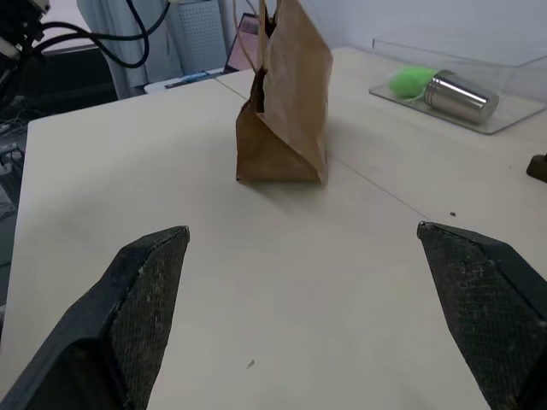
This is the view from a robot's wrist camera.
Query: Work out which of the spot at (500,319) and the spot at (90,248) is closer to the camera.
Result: The spot at (500,319) is in front.
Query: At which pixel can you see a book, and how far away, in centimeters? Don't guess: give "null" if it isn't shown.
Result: null
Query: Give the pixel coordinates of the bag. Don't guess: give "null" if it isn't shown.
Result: (287,110)
